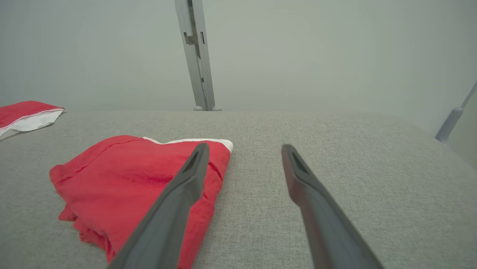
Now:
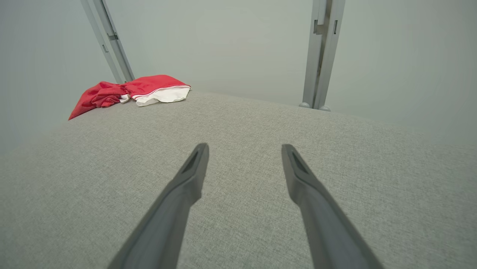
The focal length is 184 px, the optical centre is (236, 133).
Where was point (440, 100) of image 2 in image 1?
[292, 87]
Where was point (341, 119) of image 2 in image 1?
[204, 116]
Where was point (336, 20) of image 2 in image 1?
[201, 32]
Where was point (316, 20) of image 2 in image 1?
[185, 32]
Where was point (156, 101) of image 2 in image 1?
[16, 131]
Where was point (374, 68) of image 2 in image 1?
[241, 69]
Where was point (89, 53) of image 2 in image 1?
out of view
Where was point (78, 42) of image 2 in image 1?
out of view
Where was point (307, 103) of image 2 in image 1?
[201, 106]
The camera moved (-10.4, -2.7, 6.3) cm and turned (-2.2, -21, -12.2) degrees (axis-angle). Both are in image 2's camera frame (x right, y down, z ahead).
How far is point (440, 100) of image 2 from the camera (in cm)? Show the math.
In image 1: (292, 87)
Lens distortion: too large to triangulate
Depth by eye ≈ 47.5 cm
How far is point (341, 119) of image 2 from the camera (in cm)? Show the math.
In image 1: (204, 116)
Lens distortion: small
Corrected for the turn = (204, 116) rotated by (2.2, 21, 12.2) degrees = (277, 109)
Disparity in x = 277 - 341 = -64 px
Pixels from centre = 277 - 236 = 41 px
Depth = (focal length * move right - pixels from centre * move ahead) / disparity = (184 * (-10.4) - 41 * 6.3) / (-64) = (-1913.6 - 258.3) / (-64) = -2171.9 / (-64) = 33.9 cm
